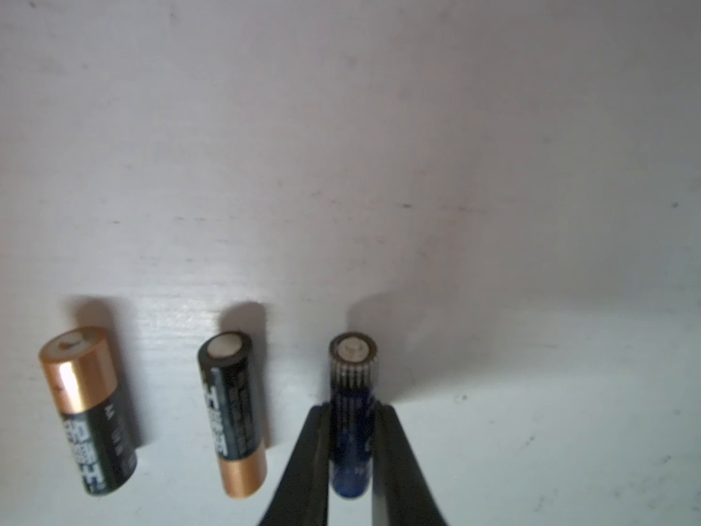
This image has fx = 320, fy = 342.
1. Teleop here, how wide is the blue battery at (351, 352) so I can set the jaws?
It's about 1.1 centimeters across.
